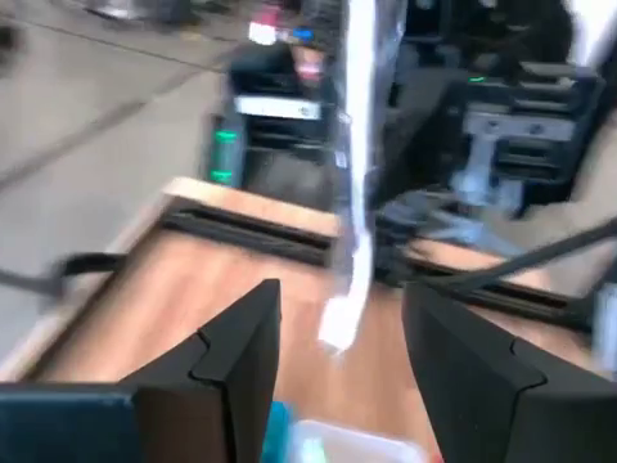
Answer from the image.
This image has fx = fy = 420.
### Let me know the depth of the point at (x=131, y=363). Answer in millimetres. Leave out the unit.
470

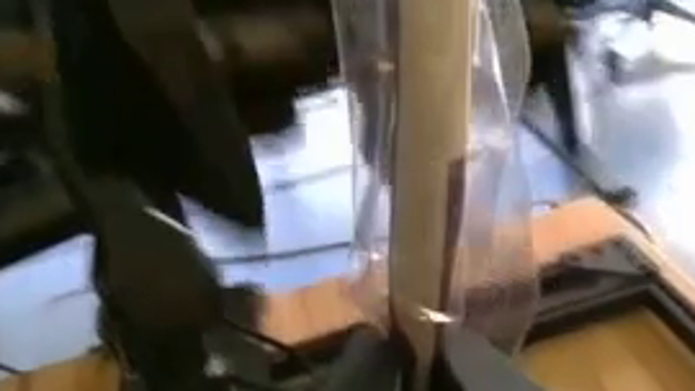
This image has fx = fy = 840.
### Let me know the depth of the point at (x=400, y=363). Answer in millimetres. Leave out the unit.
92

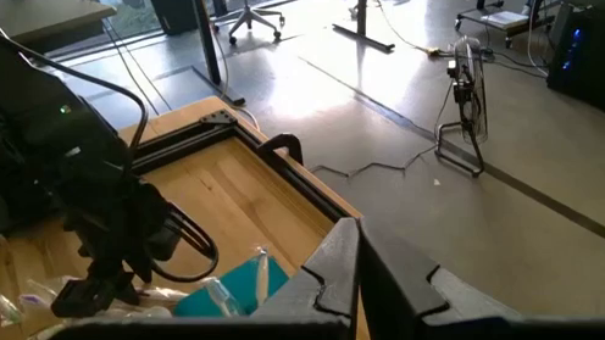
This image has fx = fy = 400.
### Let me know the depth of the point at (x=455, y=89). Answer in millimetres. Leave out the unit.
1899

